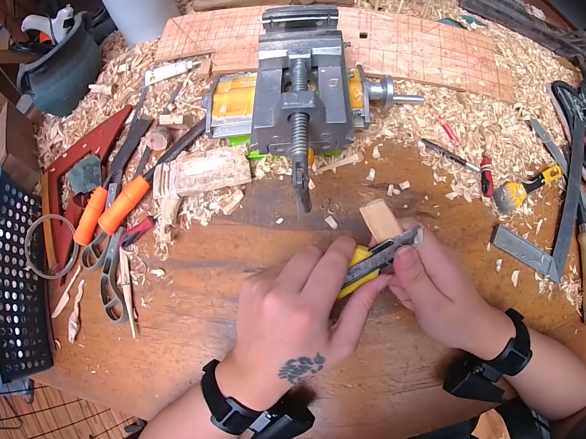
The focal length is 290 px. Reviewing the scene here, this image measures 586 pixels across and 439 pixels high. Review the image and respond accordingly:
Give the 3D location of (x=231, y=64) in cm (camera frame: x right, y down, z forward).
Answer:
(-9.3, -21.0, 35.8)

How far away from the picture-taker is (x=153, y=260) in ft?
1.042

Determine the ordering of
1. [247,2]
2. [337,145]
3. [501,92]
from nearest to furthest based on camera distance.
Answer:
1. [337,145]
2. [501,92]
3. [247,2]

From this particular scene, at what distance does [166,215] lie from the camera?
1.027 ft

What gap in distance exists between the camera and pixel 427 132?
32.2 centimetres

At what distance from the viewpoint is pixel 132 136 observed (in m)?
0.358

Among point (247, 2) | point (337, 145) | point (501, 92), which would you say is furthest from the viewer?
point (247, 2)

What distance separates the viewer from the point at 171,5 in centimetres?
40.6

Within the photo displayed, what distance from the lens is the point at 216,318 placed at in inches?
11.60

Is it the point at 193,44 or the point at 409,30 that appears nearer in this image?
the point at 409,30

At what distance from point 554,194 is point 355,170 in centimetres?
29.6

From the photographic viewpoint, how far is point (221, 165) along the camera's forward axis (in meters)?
0.319

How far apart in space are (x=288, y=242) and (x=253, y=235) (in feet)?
0.130

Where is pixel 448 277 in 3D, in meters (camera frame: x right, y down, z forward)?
(0.115, 0.044, 0.195)

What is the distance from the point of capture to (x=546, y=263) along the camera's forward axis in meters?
0.261

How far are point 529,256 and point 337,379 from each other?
268mm

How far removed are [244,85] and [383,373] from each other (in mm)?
348

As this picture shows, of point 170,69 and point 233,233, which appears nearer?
point 233,233

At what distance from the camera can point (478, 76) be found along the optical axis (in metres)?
0.319

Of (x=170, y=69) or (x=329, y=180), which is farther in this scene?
(x=170, y=69)

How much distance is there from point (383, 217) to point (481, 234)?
0.172 metres

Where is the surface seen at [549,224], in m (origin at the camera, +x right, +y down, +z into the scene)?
(0.337, 0.004, 0.280)

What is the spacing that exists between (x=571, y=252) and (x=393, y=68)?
359mm
